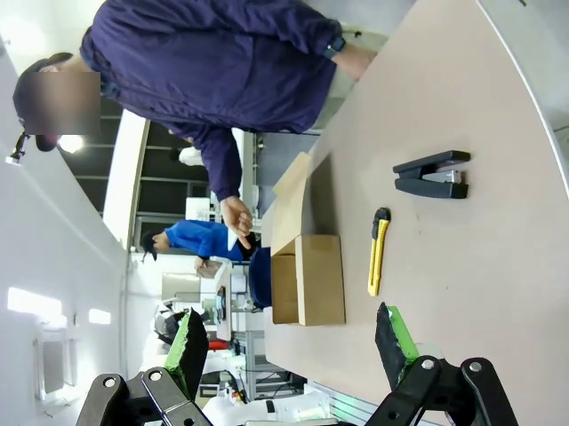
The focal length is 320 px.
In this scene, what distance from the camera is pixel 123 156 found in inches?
248.73

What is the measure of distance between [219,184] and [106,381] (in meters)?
0.899

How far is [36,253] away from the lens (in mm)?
2283

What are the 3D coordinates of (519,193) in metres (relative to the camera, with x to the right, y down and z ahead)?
(0.236, -0.028, 0.265)

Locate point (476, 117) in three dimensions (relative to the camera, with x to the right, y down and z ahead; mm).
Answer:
(223, -122, 319)

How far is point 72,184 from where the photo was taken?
310.9cm

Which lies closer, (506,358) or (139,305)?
(506,358)

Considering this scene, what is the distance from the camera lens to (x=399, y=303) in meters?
0.458

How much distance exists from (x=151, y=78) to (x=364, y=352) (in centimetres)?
74.3

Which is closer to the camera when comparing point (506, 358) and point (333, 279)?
point (506, 358)

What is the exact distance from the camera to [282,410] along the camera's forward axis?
0.937m

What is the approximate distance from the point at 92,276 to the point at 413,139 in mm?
4451

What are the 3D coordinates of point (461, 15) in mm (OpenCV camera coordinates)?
(231, -269, 315)

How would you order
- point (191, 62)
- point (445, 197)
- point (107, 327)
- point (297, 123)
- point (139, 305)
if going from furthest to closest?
1. point (139, 305)
2. point (107, 327)
3. point (297, 123)
4. point (191, 62)
5. point (445, 197)

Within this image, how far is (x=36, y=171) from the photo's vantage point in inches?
88.61

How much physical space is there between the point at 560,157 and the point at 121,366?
611.6 centimetres

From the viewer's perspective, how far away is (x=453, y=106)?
355 mm

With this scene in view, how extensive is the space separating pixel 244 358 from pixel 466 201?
2.321 metres

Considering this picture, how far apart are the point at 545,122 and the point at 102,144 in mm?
7523

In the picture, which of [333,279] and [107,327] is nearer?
[333,279]

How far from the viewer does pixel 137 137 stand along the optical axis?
6.504 m

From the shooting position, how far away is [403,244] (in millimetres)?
461

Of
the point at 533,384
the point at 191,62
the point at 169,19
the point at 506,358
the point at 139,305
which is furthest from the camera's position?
the point at 139,305
